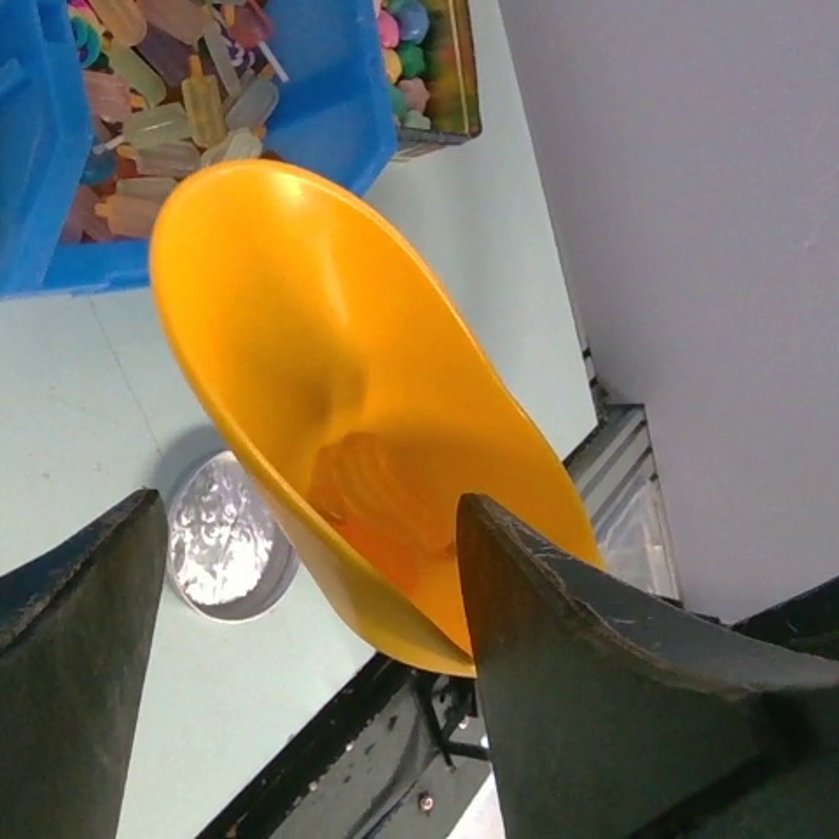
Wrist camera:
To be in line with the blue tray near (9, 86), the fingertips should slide 8.8 centimeters to the left.
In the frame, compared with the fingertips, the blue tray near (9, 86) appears higher.
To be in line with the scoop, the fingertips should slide 1.3 centimeters to the right.
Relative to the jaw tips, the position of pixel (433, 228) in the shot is higher.
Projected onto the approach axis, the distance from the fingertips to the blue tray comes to 13.5 centimeters.
